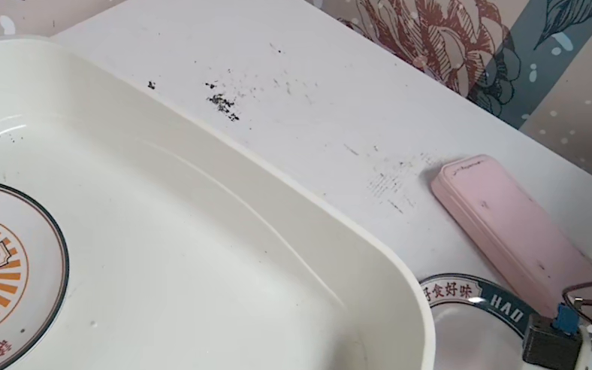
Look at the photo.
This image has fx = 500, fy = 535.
What depth does the camera see pixel (187,212) at? Use centimeters. Number only.

48.2

How much deeper does pixel (356,192) sit in the image than pixel (126,84)? Use centimeters. Number only.

13.2

How much distance separates the camera from pixel (557,223)? Use centimeters. Number only.

64.8

